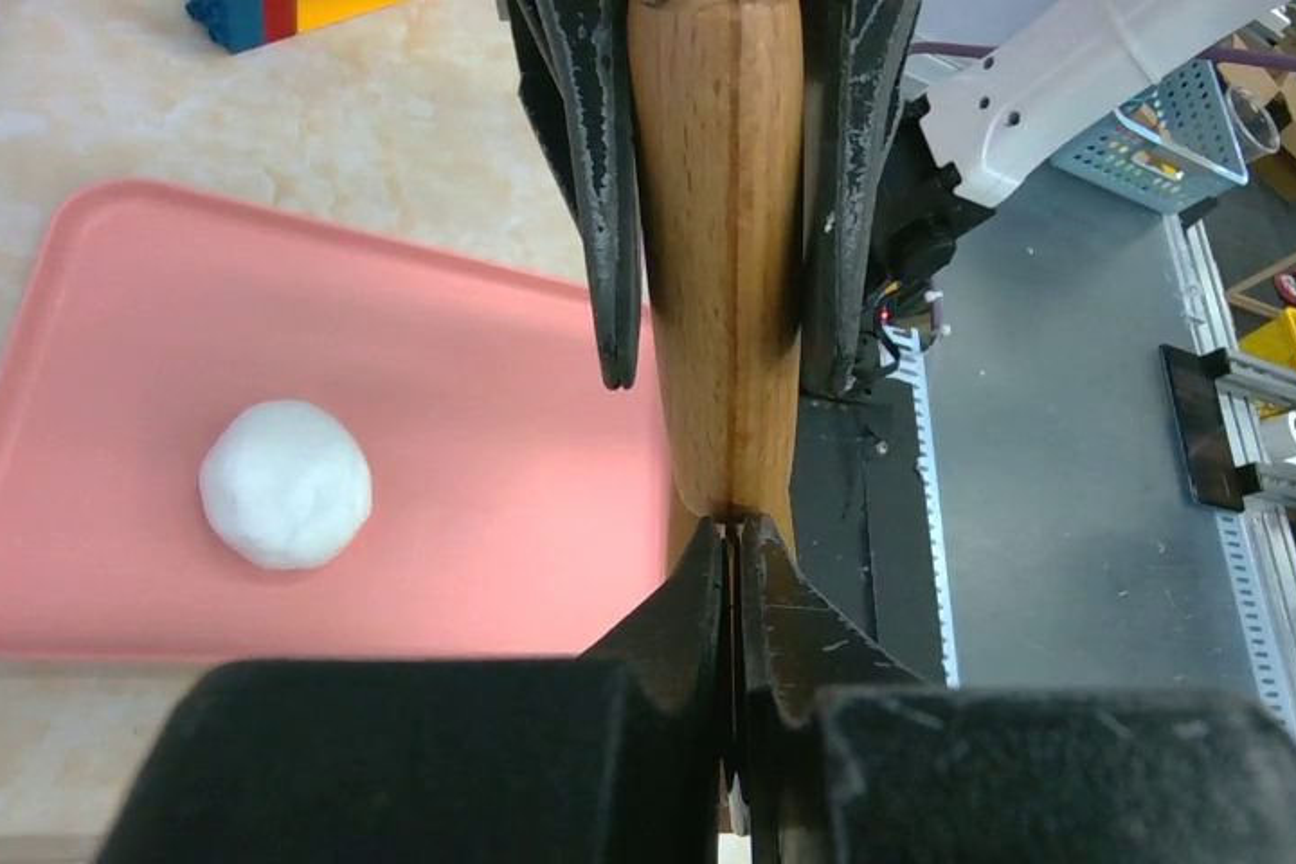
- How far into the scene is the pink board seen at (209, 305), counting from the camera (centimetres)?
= 37
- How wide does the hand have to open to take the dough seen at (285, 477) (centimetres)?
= 7
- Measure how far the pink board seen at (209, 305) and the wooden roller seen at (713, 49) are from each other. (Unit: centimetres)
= 37
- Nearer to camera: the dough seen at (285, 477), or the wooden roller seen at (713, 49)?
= wooden roller
